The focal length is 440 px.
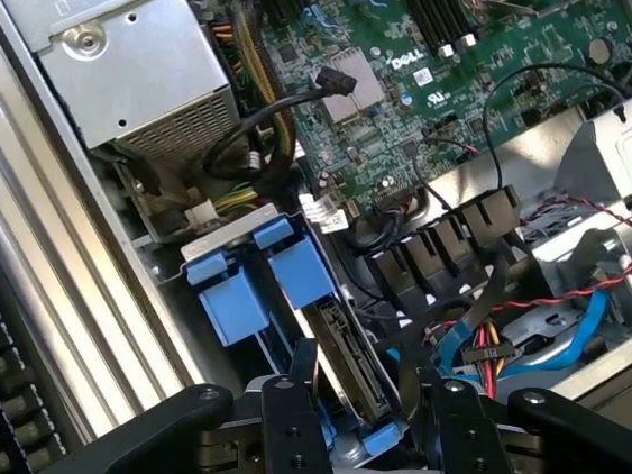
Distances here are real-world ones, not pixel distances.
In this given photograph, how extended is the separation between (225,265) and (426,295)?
0.432 feet

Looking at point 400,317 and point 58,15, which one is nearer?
point 58,15

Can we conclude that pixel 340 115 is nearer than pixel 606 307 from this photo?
No

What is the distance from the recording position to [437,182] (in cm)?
35.3

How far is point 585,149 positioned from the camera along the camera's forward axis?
28.3 cm

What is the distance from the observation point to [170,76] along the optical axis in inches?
7.07

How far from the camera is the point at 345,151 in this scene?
339 mm

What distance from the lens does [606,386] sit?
0.650 ft

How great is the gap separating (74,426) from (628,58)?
1.755ft

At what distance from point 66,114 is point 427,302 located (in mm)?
207

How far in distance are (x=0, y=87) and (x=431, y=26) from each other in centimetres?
33.2

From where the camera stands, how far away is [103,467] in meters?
0.078

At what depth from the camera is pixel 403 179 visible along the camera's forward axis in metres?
0.344

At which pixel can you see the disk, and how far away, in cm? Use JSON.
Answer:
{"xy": [354, 351], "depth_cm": 20.4}

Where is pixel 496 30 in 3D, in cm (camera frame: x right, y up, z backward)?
(14.7, 16.8, -35.1)

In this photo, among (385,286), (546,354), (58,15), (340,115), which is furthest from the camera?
(340,115)

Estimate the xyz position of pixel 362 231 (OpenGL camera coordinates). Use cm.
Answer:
(3.6, 0.4, -34.2)

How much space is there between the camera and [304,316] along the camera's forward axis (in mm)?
202
